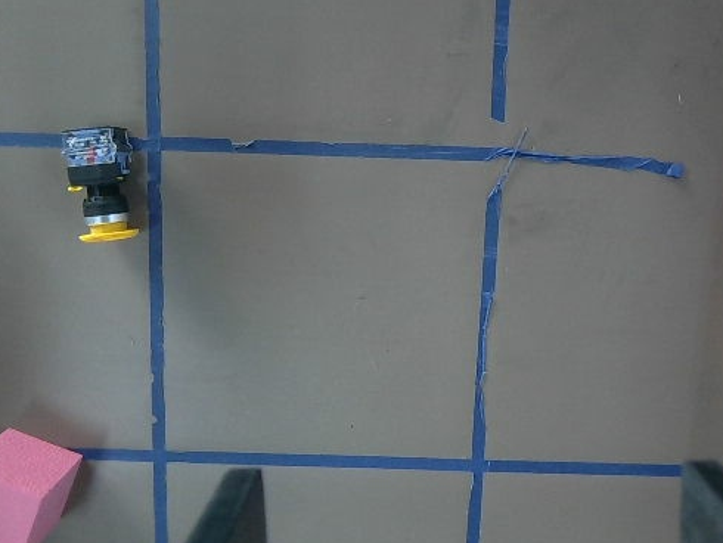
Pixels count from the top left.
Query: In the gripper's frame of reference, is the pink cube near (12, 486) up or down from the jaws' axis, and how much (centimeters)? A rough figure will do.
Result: 14 centimetres down
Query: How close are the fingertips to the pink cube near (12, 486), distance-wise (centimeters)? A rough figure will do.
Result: About 43 centimetres
